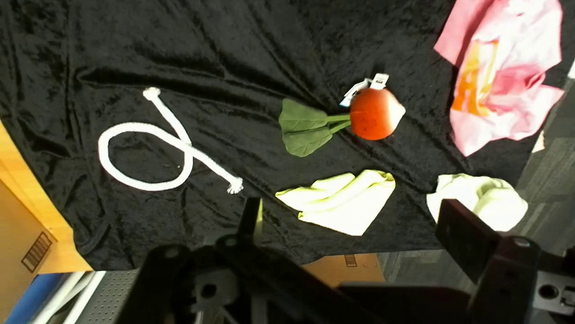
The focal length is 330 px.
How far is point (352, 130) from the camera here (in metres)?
0.57

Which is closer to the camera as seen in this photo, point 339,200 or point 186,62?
point 186,62

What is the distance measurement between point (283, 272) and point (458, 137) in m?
0.54

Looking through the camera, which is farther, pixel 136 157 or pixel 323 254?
pixel 323 254

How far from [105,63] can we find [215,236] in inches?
15.66

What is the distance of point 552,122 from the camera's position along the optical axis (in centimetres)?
164.0

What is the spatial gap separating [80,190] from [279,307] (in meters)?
0.68

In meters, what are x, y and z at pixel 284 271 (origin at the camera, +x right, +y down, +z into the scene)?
(-0.001, 0.030, 0.093)

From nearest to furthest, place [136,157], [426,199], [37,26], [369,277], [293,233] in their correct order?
[37,26], [136,157], [426,199], [293,233], [369,277]

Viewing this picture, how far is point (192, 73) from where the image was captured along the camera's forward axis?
50.4 centimetres

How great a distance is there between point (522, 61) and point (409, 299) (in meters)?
0.56

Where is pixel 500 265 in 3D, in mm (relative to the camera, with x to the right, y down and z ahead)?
(61, 29, 95)

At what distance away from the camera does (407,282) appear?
236.5 centimetres

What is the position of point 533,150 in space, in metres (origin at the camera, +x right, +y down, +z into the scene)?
(0.454, -0.026, 0.612)

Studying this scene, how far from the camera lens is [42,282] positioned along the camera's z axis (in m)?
1.36

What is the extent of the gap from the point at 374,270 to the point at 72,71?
1.10 metres

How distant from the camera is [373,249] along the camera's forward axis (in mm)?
756

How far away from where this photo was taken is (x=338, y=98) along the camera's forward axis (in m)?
0.54

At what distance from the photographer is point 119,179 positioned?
0.62m

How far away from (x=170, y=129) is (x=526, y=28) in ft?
1.85

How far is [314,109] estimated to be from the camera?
0.53m

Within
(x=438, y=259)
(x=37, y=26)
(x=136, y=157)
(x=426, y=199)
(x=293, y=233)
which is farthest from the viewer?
(x=438, y=259)

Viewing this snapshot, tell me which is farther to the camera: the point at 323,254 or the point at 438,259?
the point at 438,259
